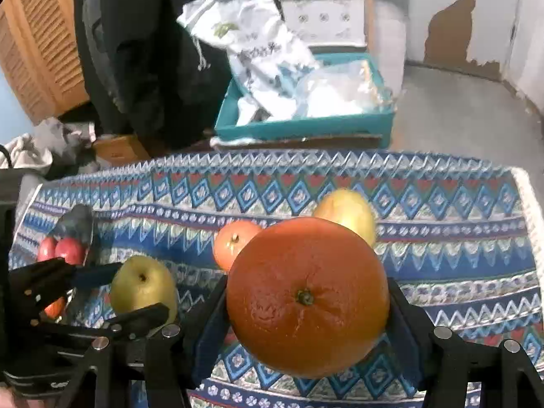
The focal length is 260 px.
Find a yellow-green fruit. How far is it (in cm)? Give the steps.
Pixel: (344, 207)
Endpoints: (323, 198), (375, 225)
Span in the image = sqrt((375 - 323)^2 + (225 - 198)^2) = 59 px
Real span: about 6.0 cm
Depth = focal length * real span / span in the image = 260 * 6.0 / 59 = 26.4 cm
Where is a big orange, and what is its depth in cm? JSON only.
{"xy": [307, 285], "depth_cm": 7.8}
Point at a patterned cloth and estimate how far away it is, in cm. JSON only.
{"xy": [464, 244], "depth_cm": 27.0}
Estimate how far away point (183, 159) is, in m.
0.374
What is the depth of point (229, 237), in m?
0.261
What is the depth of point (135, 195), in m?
0.347
